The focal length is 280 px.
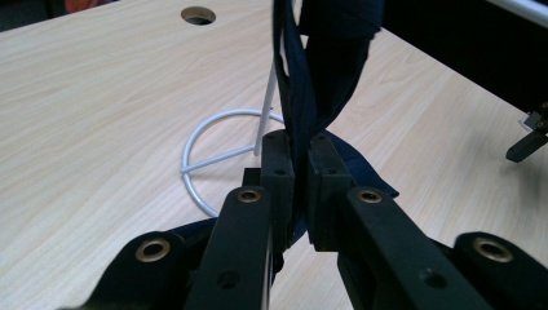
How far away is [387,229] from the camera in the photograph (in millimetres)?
63

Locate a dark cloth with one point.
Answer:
(323, 71)

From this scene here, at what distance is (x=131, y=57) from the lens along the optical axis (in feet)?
1.094

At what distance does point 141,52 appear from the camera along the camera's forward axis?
1.121ft

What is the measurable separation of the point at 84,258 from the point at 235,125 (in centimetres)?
17.6

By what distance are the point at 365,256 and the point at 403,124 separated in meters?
0.334

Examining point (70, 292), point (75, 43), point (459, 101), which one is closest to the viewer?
point (70, 292)

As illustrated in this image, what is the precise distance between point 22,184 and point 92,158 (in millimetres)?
52

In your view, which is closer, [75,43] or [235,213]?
[235,213]

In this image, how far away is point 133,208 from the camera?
0.765 feet

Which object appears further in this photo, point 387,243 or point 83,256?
point 83,256

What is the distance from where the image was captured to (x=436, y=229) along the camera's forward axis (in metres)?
0.278

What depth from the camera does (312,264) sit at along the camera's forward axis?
0.235 metres

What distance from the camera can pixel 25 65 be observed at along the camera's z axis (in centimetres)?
29.7

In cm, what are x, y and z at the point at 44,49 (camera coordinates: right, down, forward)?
(-26.0, -11.9, 31.5)

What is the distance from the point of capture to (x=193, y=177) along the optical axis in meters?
0.258

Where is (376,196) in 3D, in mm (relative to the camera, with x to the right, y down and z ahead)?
(28, 11, 76)

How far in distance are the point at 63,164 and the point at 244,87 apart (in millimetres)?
199
